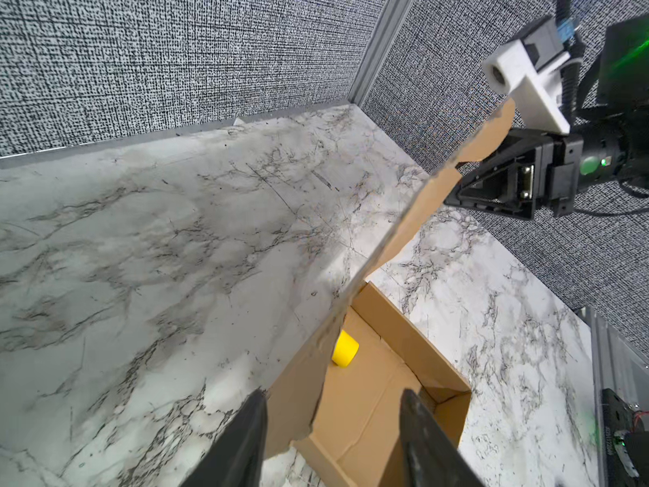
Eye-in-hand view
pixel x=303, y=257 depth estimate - 36 cm
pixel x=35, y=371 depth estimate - 20 cm
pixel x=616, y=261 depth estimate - 54 cm
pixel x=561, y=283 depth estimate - 61 cm
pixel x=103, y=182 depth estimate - 31 cm
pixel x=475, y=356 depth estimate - 38 cm
